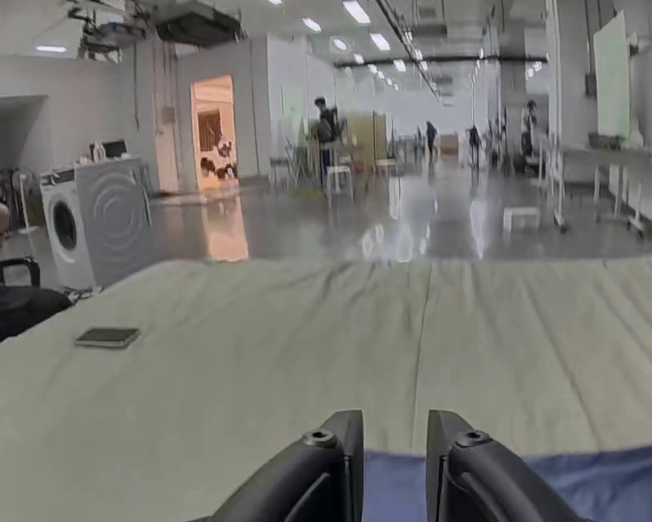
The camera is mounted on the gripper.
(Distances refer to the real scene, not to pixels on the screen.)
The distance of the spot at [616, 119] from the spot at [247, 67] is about 6.33m.
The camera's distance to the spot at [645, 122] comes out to 2.63m.
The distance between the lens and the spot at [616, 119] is 2.95m.
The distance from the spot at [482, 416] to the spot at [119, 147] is 7.70m.
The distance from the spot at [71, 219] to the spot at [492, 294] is 2.51m.
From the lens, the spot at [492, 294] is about 0.74m away.
